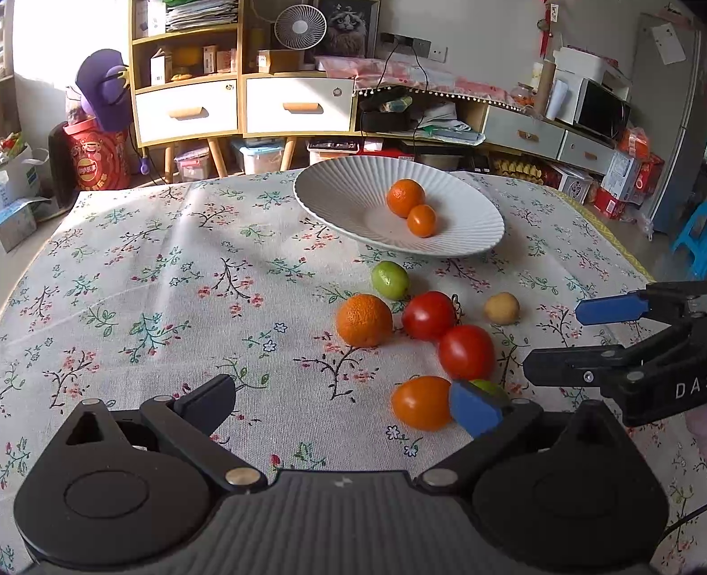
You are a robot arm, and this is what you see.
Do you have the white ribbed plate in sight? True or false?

true

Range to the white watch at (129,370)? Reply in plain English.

This image doesn't seem to have a white watch in it.

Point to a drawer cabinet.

(245,102)

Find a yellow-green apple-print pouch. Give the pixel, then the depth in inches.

There isn't a yellow-green apple-print pouch in this view.

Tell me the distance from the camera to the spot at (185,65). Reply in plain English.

33.9 inches.

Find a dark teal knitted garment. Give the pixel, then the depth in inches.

I don't see any dark teal knitted garment in this image.

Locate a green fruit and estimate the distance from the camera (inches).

(389,279), 9.5 inches

